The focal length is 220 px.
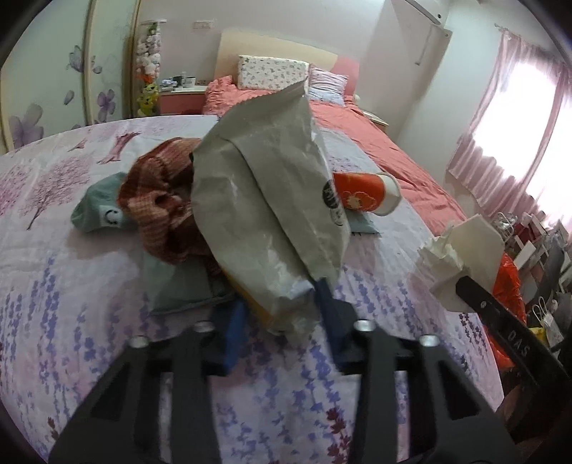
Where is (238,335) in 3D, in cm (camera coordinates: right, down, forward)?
(-1.9, 4.2, 8.2)

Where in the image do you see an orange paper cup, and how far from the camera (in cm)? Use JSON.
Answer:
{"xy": [364, 192], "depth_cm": 18.5}

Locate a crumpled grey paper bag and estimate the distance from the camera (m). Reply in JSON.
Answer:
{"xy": [264, 211], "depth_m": 0.108}

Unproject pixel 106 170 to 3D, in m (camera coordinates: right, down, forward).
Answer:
(-0.216, -0.076, 0.193)

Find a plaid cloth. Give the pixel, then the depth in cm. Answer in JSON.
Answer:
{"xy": [161, 203], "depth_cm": 10.1}

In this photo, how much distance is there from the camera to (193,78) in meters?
1.445

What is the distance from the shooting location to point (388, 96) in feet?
7.072

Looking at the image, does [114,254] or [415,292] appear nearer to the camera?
[114,254]

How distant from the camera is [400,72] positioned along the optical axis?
189.1 cm

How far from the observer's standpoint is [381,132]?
5.186 ft

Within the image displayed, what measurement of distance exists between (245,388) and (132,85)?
233.8cm

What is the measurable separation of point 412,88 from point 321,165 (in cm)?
319.3

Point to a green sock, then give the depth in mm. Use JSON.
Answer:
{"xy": [96, 211], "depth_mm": 125}

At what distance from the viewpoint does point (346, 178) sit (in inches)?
7.30

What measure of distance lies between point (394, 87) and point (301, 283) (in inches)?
119.03

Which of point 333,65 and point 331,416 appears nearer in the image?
point 331,416

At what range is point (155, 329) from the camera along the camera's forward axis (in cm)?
11.2

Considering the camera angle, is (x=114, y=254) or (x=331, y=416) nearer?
(x=331, y=416)

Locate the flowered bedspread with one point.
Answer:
[72,285]

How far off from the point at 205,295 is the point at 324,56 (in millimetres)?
2379

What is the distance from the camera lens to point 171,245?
0.103 metres

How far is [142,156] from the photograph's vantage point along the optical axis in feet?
0.350
